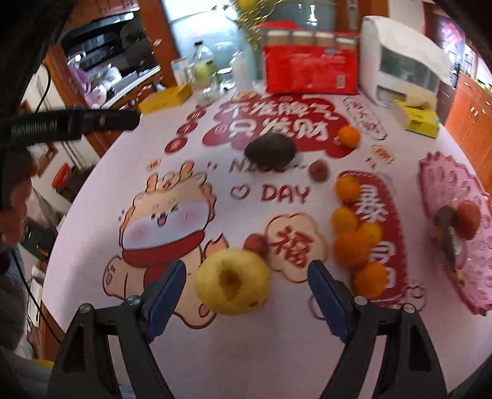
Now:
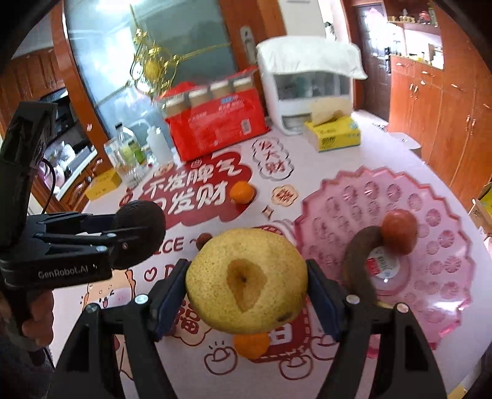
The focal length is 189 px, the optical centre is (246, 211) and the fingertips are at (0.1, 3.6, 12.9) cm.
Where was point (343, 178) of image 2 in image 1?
[440, 158]
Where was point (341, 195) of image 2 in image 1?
[436, 171]
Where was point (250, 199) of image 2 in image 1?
[355, 145]
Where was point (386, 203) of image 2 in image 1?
[459, 194]
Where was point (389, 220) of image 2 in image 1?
[465, 207]
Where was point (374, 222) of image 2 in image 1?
[450, 205]
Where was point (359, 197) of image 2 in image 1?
[445, 179]
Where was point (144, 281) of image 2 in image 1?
[230, 199]
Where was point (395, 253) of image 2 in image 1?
[461, 236]
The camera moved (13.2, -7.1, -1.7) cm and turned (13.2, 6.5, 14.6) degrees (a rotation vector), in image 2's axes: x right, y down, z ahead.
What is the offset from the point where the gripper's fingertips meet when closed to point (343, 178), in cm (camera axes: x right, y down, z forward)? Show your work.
Match in image 1: (440, 158)
Lens distortion: too large to triangulate
Depth: about 25.6 cm
Right of the camera: about 14.8 cm
Down from the camera: about -5.1 cm
From the fingertips = (right, down, depth) - fingertips = (14.8, -5.1, 25.6) - (0.1, 3.6, 12.9) = (14.7, -8.7, 12.7) cm
Between the fingers? no
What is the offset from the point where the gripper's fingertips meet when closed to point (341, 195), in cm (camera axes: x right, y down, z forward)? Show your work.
Match in image 1: (436, 171)
Lens distortion: too large to triangulate
Depth: about 25.6 cm
Right of the camera: about 14.2 cm
Down from the camera: about -2.4 cm
From the fingertips = (right, down, depth) - fingertips = (14.2, -2.4, 25.6) - (0.1, 3.6, 12.9) = (14.1, -6.0, 12.7) cm
Between the fingers? no
